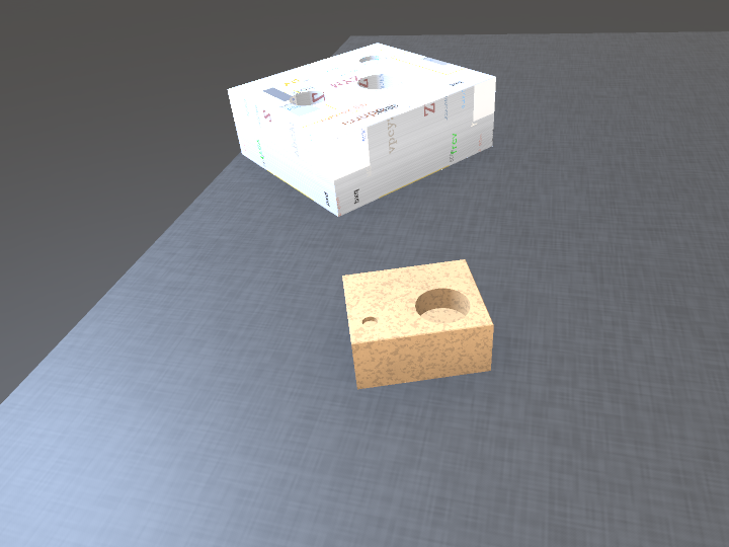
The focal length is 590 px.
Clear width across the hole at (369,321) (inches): 0.3
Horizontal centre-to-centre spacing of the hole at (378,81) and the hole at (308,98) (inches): 2.8
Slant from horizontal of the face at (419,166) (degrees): 90
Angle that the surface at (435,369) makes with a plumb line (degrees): 0
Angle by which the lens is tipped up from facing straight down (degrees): 53
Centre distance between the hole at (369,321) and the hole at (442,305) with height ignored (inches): 1.7
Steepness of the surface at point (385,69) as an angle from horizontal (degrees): 1
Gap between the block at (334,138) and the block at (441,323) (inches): 5.2
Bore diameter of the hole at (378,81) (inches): 1.6
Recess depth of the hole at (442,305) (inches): 0.6
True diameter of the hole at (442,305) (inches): 1.2
